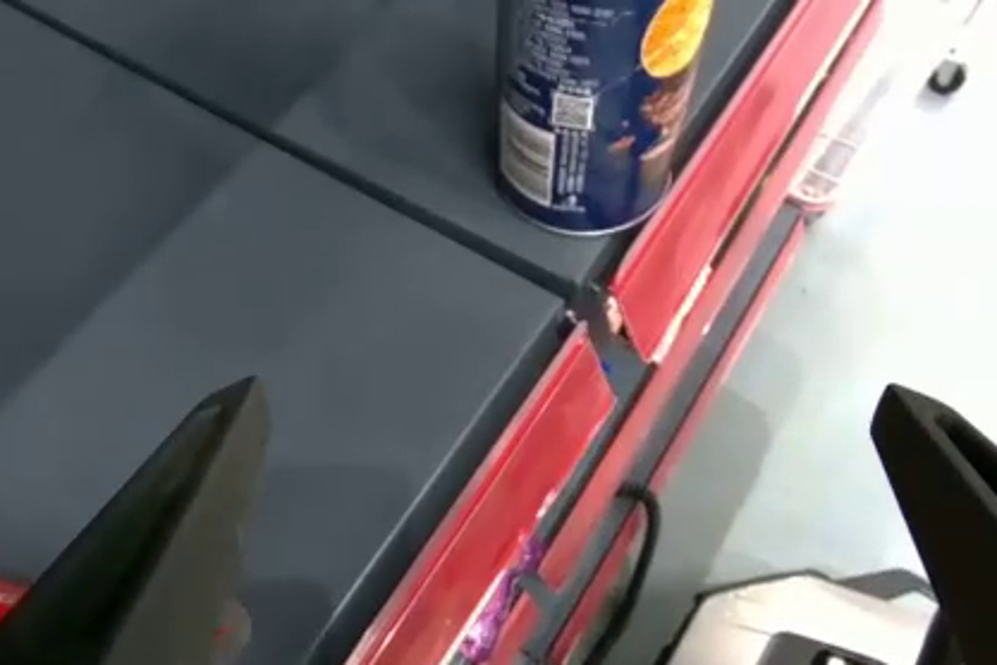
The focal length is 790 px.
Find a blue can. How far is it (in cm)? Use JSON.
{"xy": [596, 56], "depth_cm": 21.5}
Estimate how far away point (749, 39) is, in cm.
32.7
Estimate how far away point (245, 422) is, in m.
0.114
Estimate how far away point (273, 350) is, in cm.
26.6
